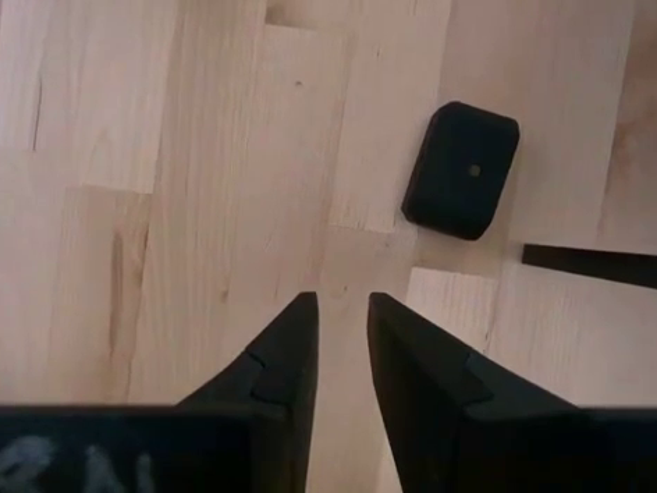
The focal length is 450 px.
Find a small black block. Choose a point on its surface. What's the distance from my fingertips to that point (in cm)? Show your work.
Where the fingertips would meet: pixel (346, 319), depth ≈ 10.9 cm
Small black block: pixel (460, 170), depth ≈ 21.3 cm
Ahead = object depth - fingertip depth = 21.3 - 10.9 = 10.4 cm
Right of the fingertips ≈ 6.5 cm
Down from the fingertips ≈ -5.3 cm
Total distance = sqrt(ahead^2 + right^2 + down^2) = sqrt(10.4^2 + 6.5^2 + (-5.3)^2) = 13.4 cm
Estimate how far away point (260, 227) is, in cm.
23.9
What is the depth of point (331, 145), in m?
0.237
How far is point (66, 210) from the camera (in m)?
0.241
